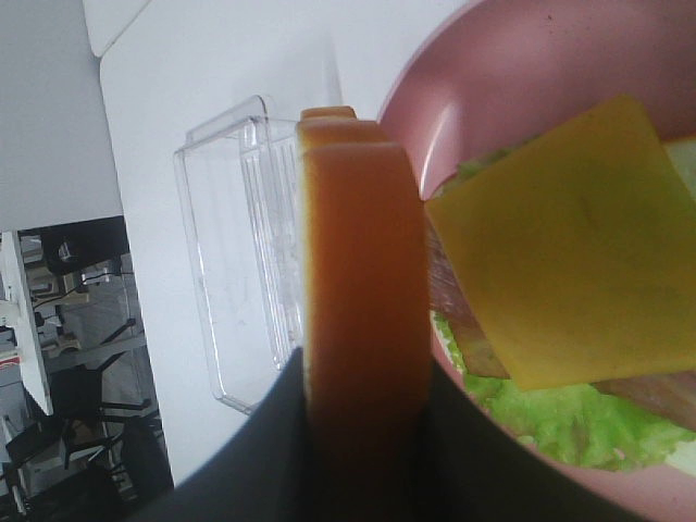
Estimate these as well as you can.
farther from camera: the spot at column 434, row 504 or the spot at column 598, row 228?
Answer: The spot at column 598, row 228
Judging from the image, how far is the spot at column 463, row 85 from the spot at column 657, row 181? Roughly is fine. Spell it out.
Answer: Four inches
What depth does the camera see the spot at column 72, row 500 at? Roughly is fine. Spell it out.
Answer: Eighty-nine inches
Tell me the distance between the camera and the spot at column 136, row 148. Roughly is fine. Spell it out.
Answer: Twenty-four inches
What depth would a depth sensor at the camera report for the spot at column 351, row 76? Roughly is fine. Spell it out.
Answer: Twelve inches
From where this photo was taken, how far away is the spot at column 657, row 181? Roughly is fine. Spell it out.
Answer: Six inches
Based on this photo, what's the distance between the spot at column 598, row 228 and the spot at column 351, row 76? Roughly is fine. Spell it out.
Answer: Seven inches
